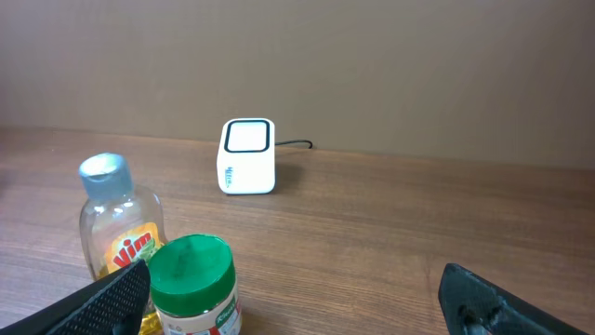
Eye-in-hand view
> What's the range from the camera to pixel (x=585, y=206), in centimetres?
44.3 centimetres
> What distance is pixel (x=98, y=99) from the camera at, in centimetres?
69.4 centimetres
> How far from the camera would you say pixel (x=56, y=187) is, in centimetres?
49.3 centimetres
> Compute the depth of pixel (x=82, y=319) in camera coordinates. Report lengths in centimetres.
6.6 centimetres
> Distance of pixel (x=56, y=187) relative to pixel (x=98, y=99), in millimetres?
284 millimetres
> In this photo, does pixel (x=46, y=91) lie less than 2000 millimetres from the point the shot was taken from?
yes
